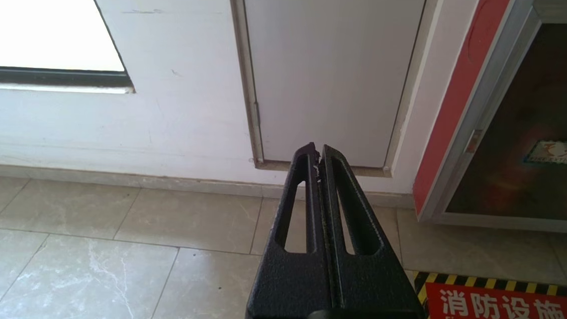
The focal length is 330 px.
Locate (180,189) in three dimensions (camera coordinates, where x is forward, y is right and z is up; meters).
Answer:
(1.550, -0.483, -0.138)

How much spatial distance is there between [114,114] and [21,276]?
753mm

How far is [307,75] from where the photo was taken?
1.094 m

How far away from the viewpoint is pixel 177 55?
3.507ft

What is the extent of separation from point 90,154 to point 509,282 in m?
1.800

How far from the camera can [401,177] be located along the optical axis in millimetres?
1321

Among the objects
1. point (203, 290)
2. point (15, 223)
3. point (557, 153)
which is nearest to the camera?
point (557, 153)

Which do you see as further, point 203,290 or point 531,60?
point 203,290

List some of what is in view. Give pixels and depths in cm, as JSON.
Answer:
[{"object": "red floor sign", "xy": [505, 316], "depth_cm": 109.4}]

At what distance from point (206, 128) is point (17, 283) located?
3.182ft

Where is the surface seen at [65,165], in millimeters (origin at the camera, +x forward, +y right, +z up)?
(1567, -1037, -26)

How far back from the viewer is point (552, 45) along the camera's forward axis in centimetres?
71.2

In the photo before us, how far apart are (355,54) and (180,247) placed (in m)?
1.007

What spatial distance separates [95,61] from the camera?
1217 millimetres

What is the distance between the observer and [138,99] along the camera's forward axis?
121.9cm

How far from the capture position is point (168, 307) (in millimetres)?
1184

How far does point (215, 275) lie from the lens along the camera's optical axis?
1262mm
